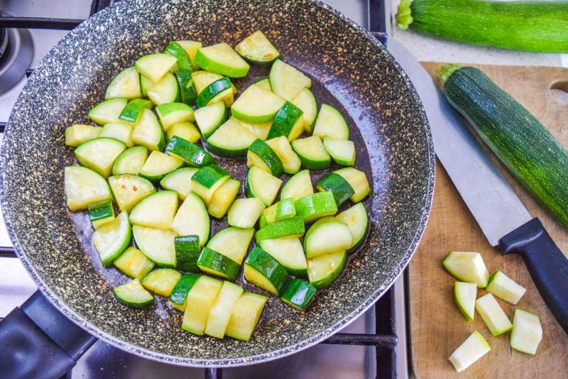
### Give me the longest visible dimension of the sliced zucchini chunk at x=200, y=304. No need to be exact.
4 centimetres

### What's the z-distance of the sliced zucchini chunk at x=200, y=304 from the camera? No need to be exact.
47 centimetres

